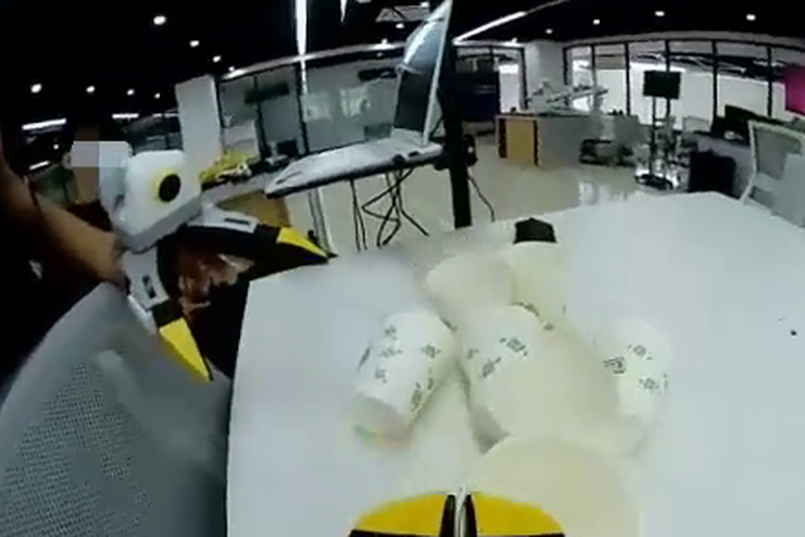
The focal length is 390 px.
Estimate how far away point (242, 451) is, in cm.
27.0
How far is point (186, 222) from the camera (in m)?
0.27
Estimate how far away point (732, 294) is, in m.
0.43
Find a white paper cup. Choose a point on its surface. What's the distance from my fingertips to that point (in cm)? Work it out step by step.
Where the fingertips would meet: pixel (484, 463), depth ≈ 12.8 cm
White paper cup: pixel (472, 283), depth ≈ 32.3 cm
Ahead = object depth - fingertip depth = 32.3 - 12.8 = 19.5 cm
Right of the fingertips ≈ 0.5 cm
Down from the fingertips ≈ -7.5 cm
Straight-line distance = √(ahead² + right² + down²) = √(19.5² + 0.5² + (-7.5)²) = 20.9 cm
